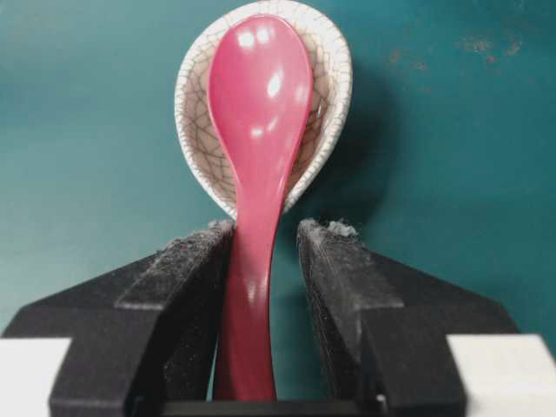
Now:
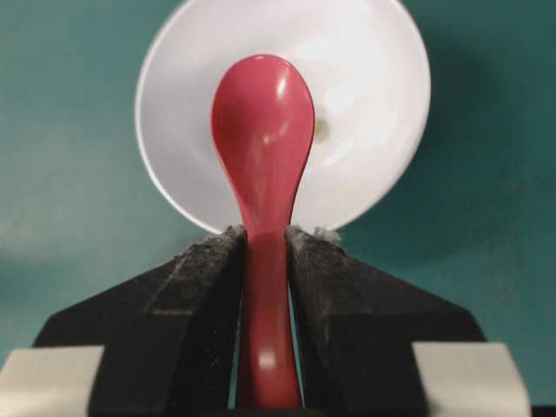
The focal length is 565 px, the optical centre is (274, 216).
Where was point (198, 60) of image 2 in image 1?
out of view
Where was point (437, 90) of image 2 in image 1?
out of view
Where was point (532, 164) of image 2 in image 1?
out of view
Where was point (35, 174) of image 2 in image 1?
out of view
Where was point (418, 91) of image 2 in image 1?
out of view
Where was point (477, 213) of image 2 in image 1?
out of view
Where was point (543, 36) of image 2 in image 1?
out of view
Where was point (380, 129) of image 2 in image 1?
out of view
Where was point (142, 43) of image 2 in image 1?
out of view
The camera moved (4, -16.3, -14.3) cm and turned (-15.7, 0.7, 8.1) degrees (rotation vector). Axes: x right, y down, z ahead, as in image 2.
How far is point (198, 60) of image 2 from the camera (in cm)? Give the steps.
Same point in image 1: out of view, so can't triangulate
Depth ≈ 32.9 cm
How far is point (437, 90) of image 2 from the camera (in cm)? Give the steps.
Same point in image 1: out of view, so can't triangulate
Depth ≈ 33.7 cm
